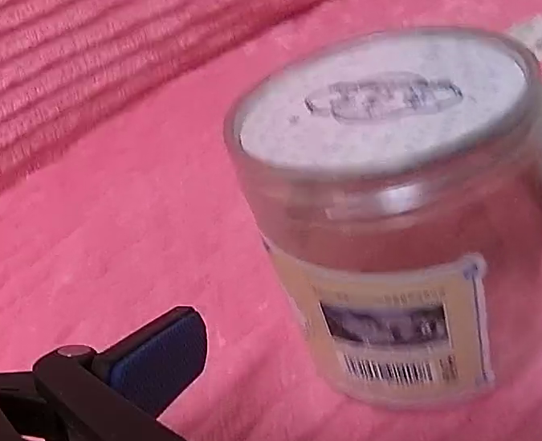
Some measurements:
Give the pixel coordinates of a pink ribbed blanket.

(38, 212)

Guess how far the surface at (405, 283) is from the lens. Use centimetres.

13.9

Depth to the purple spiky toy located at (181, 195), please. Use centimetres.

Purple spiky toy not visible.

